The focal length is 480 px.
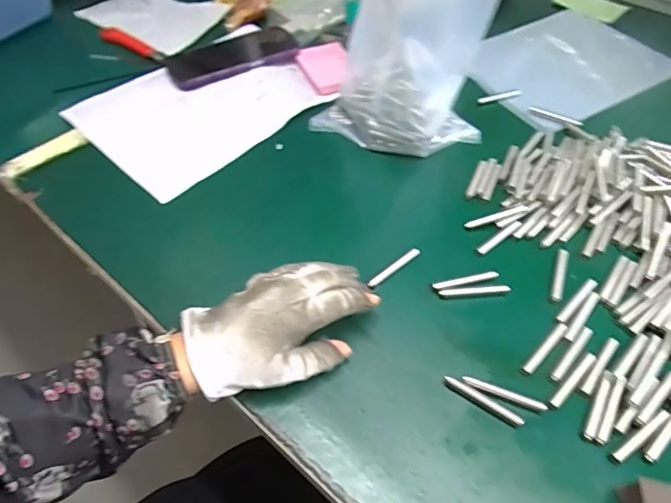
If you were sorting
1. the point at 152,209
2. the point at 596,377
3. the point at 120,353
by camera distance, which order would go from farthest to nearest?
the point at 152,209 > the point at 596,377 > the point at 120,353

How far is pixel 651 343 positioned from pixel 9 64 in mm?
833

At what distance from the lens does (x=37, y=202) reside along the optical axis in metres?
0.489

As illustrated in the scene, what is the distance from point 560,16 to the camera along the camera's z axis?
752mm

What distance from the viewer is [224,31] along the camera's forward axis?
0.704 metres

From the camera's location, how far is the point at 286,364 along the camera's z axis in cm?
33.4

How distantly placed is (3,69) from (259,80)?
363 mm

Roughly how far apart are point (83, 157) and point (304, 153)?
0.240m

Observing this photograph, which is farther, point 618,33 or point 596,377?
point 618,33

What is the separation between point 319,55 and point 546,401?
521 mm

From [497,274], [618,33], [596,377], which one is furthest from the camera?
[618,33]

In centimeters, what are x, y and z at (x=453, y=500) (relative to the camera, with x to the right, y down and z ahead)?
(7.7, 16.2, 31.1)

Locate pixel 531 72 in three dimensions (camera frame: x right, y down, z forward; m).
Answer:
(0.264, -0.240, 0.643)

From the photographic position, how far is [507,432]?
1.110 ft

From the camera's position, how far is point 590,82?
63.7cm

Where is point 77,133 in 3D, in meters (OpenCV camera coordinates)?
(-0.297, -0.136, 0.550)

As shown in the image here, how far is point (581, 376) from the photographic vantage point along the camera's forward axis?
0.360 m

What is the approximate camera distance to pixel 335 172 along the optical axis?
1.771ft

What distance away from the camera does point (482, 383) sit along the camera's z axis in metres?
0.356

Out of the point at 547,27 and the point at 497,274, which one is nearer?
the point at 497,274

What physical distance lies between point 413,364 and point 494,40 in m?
0.519

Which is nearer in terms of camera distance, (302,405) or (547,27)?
(302,405)

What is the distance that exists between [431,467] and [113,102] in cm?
55.9
